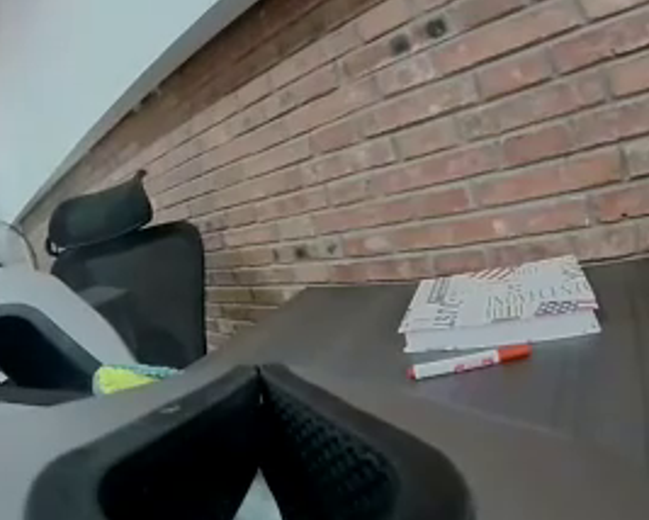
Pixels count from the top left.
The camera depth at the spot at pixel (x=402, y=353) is 20.8 inches.
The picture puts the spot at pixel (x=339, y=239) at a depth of 32.8 inches.
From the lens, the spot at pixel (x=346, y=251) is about 32.8 inches away.
